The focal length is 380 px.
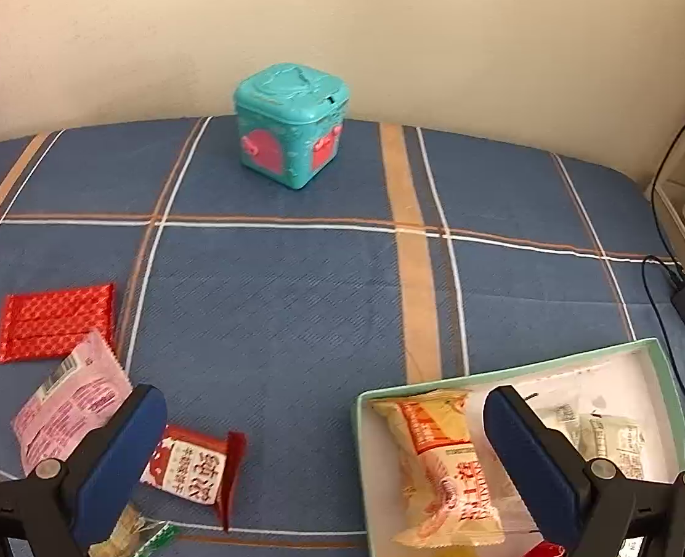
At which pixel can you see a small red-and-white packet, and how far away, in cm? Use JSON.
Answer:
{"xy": [195, 467], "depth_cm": 17.6}

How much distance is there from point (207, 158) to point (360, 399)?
266 millimetres

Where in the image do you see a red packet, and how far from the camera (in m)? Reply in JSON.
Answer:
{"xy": [56, 323], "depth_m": 0.218}

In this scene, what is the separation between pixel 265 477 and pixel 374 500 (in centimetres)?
6.7

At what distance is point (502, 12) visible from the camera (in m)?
0.310

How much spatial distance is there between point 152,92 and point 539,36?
0.463 metres

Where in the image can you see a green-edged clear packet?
(133, 541)

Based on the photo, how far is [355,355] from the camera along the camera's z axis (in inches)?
9.78

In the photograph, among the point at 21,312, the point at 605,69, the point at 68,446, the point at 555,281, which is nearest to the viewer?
the point at 68,446

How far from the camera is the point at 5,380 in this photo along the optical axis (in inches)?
7.62

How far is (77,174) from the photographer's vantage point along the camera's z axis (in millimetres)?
307

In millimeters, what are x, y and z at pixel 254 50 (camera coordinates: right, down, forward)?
(-94, -251, 352)

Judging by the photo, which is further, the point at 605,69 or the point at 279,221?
the point at 605,69

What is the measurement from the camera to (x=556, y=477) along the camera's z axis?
0.065 metres

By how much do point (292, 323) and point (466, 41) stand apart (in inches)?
13.91

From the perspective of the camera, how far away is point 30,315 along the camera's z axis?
218mm

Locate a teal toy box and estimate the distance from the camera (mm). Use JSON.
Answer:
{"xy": [291, 122], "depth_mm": 264}

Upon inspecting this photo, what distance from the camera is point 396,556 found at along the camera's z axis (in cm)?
17.7

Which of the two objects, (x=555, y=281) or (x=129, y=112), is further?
(x=129, y=112)

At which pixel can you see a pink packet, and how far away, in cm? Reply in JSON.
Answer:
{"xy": [75, 400], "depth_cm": 17.1}

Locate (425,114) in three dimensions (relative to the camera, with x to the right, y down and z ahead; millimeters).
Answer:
(102, -198, 420)

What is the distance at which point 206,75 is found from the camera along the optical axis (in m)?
0.369
